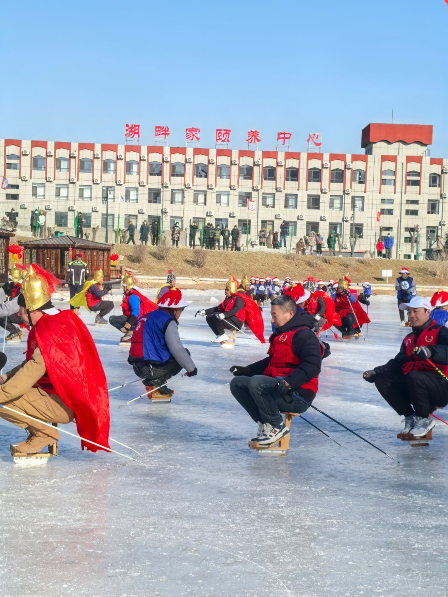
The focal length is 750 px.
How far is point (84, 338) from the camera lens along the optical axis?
533cm

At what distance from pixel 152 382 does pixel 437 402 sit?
325 centimetres

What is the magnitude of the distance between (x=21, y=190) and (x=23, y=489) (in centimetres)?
6305

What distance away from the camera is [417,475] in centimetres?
542

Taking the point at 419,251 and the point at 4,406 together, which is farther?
the point at 419,251

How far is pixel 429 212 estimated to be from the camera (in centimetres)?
6731

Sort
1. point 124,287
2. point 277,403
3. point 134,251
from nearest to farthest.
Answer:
point 277,403, point 124,287, point 134,251

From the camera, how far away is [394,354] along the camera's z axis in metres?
13.4

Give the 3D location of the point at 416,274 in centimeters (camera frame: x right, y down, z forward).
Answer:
(1234, -155, 4828)

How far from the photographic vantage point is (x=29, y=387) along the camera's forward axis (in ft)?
16.7

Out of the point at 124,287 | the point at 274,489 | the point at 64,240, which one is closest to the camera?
the point at 274,489

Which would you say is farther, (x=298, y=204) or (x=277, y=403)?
(x=298, y=204)

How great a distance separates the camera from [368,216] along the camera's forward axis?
66312mm

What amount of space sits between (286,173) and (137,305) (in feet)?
181

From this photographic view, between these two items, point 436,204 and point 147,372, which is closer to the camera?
point 147,372

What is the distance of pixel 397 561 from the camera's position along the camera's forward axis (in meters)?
3.72

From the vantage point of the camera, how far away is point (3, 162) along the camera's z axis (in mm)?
64875

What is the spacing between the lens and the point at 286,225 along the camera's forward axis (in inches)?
2153

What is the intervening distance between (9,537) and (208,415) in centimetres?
375

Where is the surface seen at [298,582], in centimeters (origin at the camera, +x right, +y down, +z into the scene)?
(34, 130, 343)

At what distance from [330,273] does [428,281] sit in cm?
606

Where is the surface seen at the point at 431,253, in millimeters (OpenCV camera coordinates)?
(15241, -3280, 55438)

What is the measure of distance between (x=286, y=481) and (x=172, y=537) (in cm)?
140
